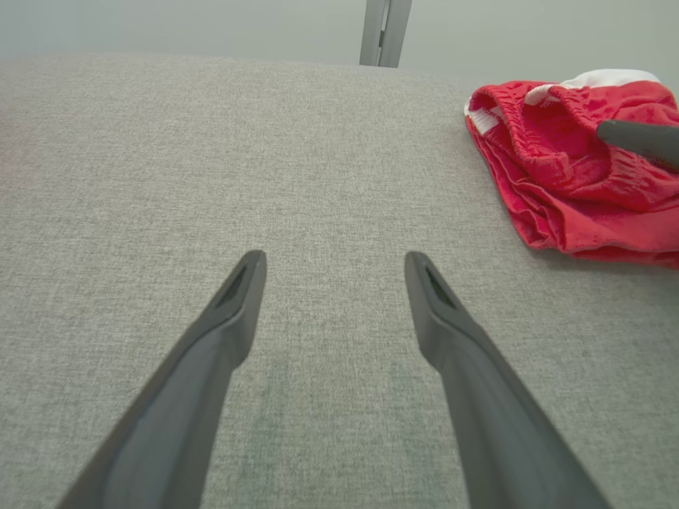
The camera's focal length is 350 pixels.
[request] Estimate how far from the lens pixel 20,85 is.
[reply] 26.3 centimeters.
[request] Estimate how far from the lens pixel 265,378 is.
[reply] 13.5 centimeters.
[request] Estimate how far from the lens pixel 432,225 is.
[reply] 19.2 centimeters.
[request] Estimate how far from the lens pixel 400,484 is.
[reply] 12.1 centimeters.
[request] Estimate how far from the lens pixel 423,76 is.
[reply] 34.7 centimeters.
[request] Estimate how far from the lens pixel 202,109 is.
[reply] 25.0 centimeters.
